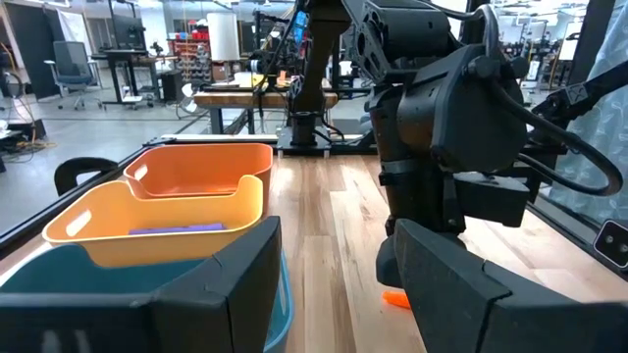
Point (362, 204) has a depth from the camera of 530 mm.
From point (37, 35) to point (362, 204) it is 4838 mm.
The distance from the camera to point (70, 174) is 570 mm.
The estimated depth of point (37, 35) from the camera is 3635 mm.
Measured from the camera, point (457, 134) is 190 mm away.
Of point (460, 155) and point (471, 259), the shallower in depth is point (471, 259).
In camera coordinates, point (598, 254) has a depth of 389 mm.
